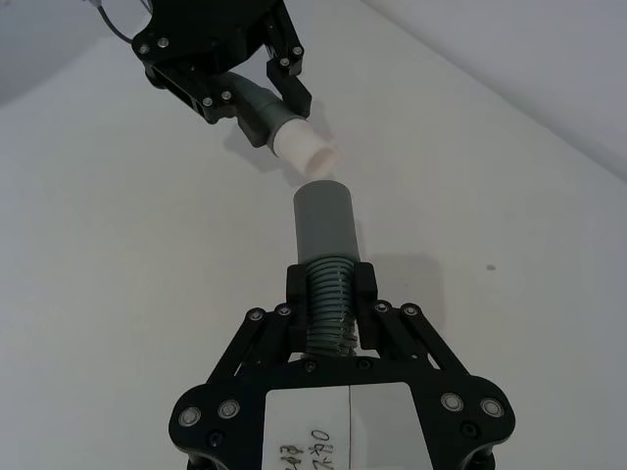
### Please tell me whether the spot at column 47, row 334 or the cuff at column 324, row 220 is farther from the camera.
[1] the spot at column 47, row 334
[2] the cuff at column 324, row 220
1

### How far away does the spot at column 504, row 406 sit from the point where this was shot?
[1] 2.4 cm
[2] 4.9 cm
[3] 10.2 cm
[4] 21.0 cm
3

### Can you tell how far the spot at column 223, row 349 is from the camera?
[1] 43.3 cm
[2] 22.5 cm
2

